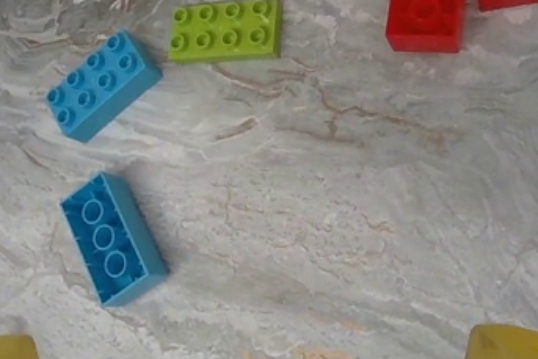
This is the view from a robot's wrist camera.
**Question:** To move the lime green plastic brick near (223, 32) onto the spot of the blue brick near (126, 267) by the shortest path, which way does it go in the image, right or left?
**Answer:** Left.

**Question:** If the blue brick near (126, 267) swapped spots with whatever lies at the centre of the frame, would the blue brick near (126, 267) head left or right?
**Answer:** Right.

